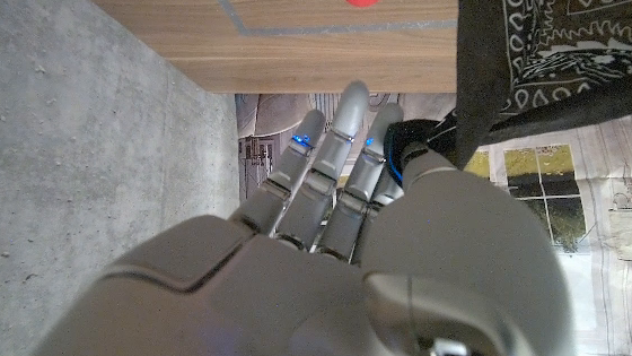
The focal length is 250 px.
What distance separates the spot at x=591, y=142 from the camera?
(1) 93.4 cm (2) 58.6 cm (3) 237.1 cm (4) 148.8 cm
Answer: (2)
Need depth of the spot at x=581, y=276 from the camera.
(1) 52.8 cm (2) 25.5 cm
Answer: (1)
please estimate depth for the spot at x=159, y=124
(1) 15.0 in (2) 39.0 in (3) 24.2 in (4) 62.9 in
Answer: (3)
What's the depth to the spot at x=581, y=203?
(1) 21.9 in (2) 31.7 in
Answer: (1)
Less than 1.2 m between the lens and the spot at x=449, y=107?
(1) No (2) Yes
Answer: (2)
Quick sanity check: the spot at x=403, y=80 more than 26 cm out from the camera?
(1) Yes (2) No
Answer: (1)
